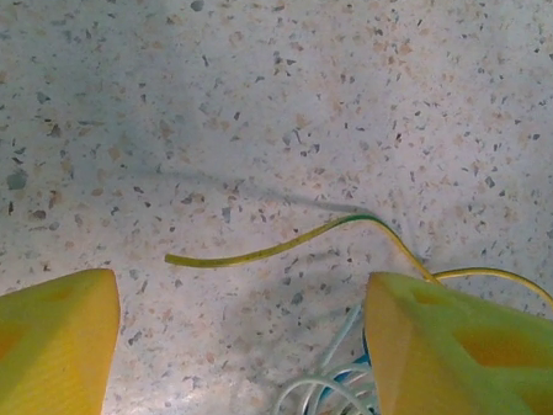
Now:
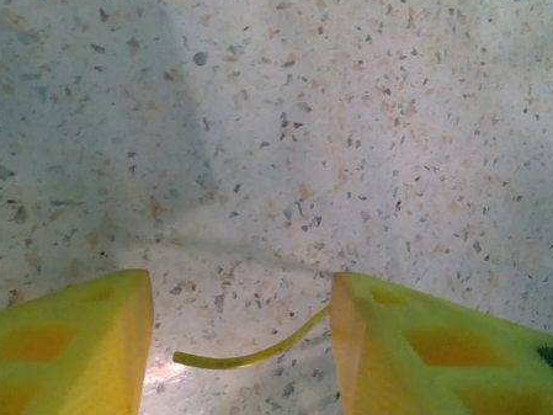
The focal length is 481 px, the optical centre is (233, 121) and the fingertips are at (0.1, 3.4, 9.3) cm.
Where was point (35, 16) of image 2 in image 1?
out of view
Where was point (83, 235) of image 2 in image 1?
[106, 150]
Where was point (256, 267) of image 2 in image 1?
[259, 186]
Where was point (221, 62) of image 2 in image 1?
[215, 8]
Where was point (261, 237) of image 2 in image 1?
[262, 159]
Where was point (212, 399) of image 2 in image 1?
[224, 298]
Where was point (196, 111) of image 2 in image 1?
[196, 49]
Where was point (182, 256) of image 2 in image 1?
[191, 172]
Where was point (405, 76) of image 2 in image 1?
[397, 18]
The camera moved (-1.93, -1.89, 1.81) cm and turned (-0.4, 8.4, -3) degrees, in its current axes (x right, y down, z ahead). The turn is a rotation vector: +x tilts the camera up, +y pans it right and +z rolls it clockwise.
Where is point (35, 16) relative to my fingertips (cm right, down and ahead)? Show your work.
In image 1: out of view, so can't triangulate
Depth by eye ≈ 8.9 cm
Right of the camera = (x - centre x) × depth / focal length = (35 - 233) × 8.9 / 481 = -3.7 cm
Down from the camera = (y - centre y) × depth / focal length = (16 - 121) × 8.9 / 481 = -1.9 cm
From the fingertips = (right, down, depth) - fingertips = (-3.7, -1.9, 8.9) - (0.1, 3.4, 9.3) = (-3.8, -5.3, -0.4) cm
Would the fingertips close on that exact spot? no
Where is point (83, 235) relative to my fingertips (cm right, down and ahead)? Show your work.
In image 1: (106, 150)
Lens distortion: small
With the camera's turn undone = (106, 150) rotated by (0.4, -8.4, 3) degrees = (26, 139)
Parallax in y = 139 - 235 = -96 px
Pixels from centre = 139 - 121 = 18 px
Depth = (focal length × move down - pixels from centre × move ahead) / parallax = (481 × (-1.89) - 18 × 1.81) / (-96) = (-909.09 - 32.58) / (-96) = -941.67 / (-96) = 9.8 cm
Right of the camera = (x - centre x) × depth / focal length = (83 - 233) × 9.8 / 481 = -3.1 cm
Down from the camera = (y - centre y) × depth / focal length = (235 - 121) × 9.8 / 481 = 2.3 cm
From the fingertips = (right, down, depth) - fingertips = (-3.1, 2.3, 9.8) - (0.1, 3.4, 9.3) = (-3.2, -1.1, 0.5) cm
Would the fingertips close on that exact spot? maybe
